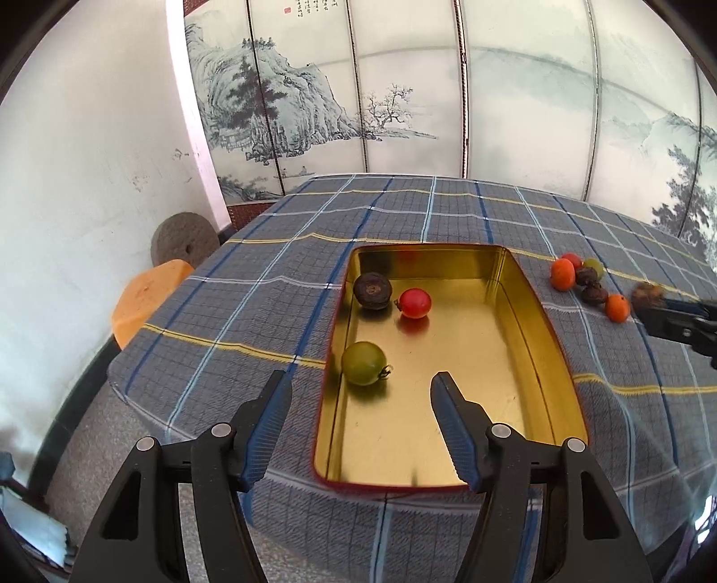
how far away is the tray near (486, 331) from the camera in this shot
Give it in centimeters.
The tray near (486, 331) sits about 25.3 cm away.
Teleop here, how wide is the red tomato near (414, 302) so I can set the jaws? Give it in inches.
Maybe 1.2 in.
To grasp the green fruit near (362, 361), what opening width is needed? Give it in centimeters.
3.6 cm or so.
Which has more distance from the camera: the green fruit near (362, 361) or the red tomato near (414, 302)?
I think the red tomato.
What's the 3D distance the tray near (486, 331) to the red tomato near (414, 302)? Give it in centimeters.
Close to 8.0 cm.
